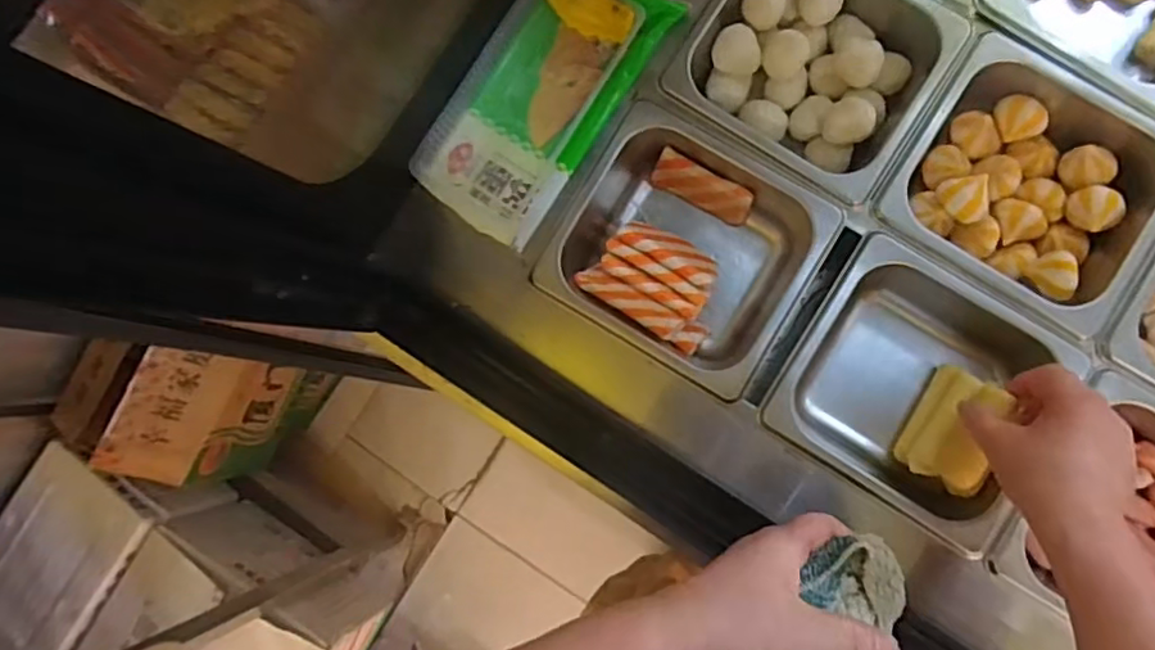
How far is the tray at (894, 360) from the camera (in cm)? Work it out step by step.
Opposite edges: (776, 382), (1006, 520)
Real span ~ 19.4 cm
Span in the image = sqrt((1006 - 776)**2 + (520 - 382)**2) = 268 px
Focal length ~ 730 px
Depth = focal length * real span / span in the image = 730 * 19.4 / 268 = 52.8 cm
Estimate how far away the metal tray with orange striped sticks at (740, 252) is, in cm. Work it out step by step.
Opposite edges: (573, 195), (787, 321)
Real span ~ 18.9 cm
Span in the image = sqrt((787 - 573)**2 + (321 - 195)**2) = 248 px
Depth = focal length * real span / span in the image = 730 * 18.9 / 248 = 55.6 cm
